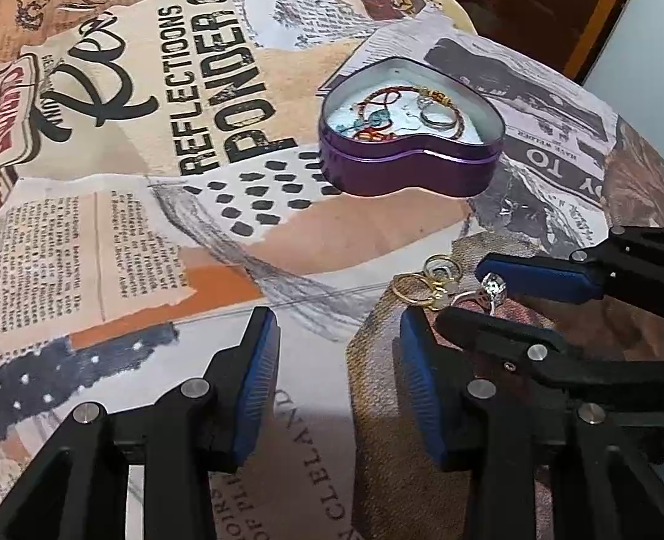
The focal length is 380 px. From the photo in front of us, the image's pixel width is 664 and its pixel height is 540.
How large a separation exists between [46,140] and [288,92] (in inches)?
6.59

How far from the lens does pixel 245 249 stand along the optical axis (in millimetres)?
167

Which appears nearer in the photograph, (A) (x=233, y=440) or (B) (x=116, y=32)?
(A) (x=233, y=440)

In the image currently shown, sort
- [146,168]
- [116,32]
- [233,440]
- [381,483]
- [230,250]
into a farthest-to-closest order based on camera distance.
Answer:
[116,32]
[146,168]
[230,250]
[381,483]
[233,440]

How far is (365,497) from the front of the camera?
10.5cm

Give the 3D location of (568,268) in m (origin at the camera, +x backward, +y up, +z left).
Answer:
(-0.135, -0.002, -0.098)

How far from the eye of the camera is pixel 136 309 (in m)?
0.12

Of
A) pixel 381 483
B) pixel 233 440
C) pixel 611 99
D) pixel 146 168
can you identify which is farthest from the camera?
pixel 611 99

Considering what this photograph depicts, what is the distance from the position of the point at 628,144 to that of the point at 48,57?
599mm

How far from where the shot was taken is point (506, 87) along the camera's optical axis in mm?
254

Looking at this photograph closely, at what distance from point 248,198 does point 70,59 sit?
22.2 cm

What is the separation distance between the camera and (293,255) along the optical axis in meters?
0.17

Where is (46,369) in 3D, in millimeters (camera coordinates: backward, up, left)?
(-102, -39, 100)

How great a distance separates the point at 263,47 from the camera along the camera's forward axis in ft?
0.82

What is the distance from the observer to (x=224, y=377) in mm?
87

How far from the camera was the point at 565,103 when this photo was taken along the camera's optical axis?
0.25 m

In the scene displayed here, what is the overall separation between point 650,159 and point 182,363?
387 millimetres

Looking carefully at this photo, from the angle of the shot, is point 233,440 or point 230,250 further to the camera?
point 230,250

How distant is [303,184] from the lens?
195 millimetres

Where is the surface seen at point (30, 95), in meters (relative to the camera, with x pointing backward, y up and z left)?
(-0.224, 0.141, 0.268)

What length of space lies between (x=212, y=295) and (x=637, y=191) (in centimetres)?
28.1

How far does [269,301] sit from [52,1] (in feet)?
1.75

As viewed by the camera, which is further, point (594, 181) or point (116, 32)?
point (116, 32)
